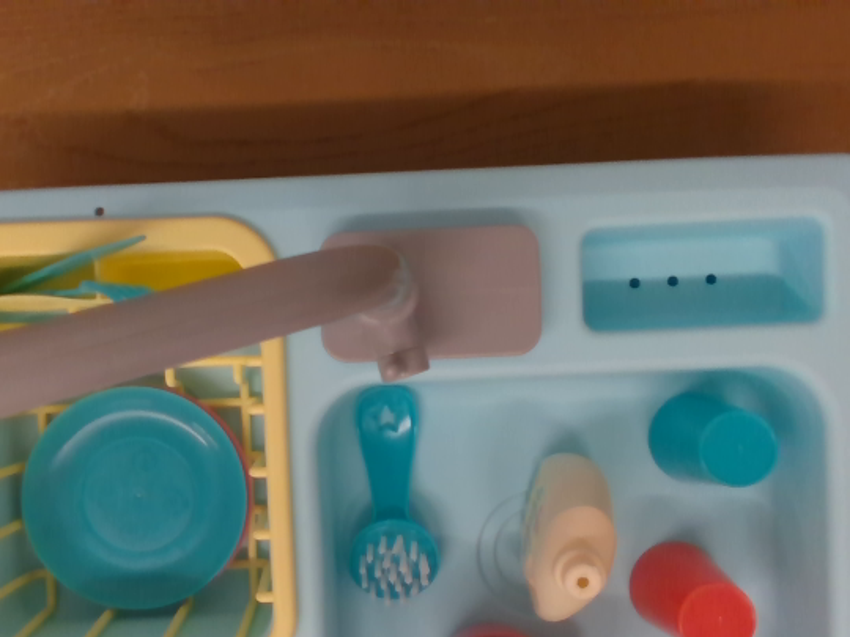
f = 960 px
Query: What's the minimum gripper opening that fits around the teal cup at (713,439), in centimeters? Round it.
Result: 3
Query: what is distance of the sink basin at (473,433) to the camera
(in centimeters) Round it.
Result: 44
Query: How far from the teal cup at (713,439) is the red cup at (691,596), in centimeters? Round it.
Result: 6
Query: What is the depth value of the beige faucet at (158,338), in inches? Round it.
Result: 8
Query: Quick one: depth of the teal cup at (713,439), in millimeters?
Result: 383
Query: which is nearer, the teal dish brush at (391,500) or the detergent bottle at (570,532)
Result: detergent bottle
